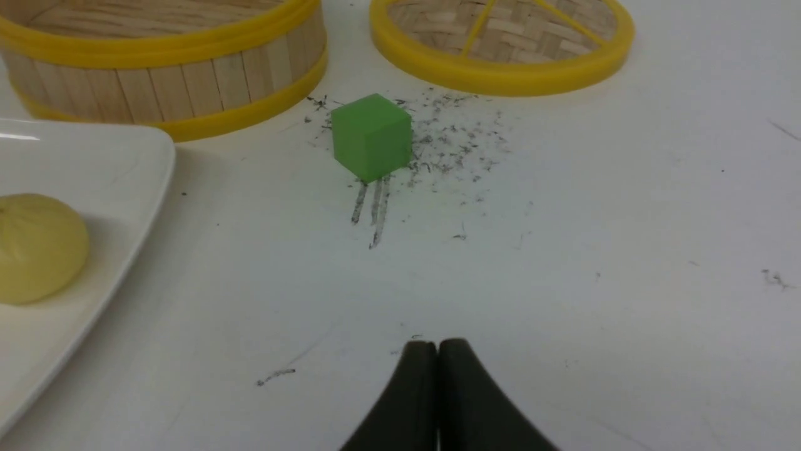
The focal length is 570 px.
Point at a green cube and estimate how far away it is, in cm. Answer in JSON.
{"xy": [371, 123], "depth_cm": 32.0}
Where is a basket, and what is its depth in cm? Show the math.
Position in the image: (502, 47)
Edge pixels: (378, 47), (629, 47)
Size in pixels = 629 − 378 = 251 px
Real size ≈ 19.4 cm
Depth = focal length × real size / size in pixels = 570 × 19.4 / 251 = 44.1 cm
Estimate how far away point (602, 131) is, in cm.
38.5
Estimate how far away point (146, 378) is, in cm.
23.6
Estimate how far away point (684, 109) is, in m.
0.408
